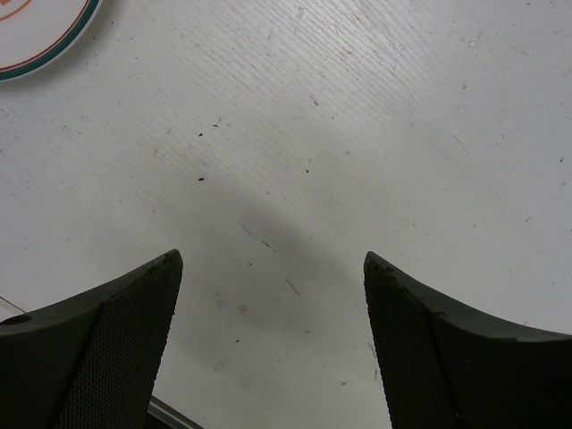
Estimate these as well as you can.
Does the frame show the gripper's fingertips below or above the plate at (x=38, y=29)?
In the frame, the gripper's fingertips are below the plate at (x=38, y=29).

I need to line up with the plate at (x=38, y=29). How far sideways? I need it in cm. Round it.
For the plate at (x=38, y=29): 13 cm left.

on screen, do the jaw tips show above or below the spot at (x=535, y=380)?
The jaw tips appear above the spot at (x=535, y=380) in the photo.

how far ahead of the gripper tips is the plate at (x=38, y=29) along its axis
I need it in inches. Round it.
Looks like 5 in.

